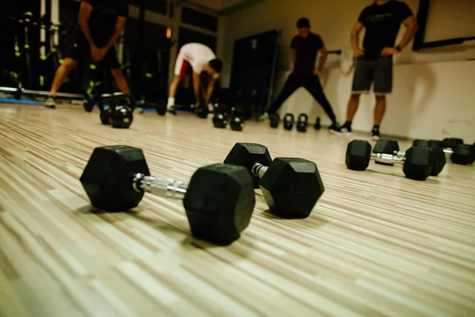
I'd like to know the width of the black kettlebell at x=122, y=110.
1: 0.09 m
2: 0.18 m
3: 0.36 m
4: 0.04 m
2
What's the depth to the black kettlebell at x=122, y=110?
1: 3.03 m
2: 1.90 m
1
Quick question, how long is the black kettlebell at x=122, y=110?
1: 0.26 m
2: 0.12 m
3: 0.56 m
1
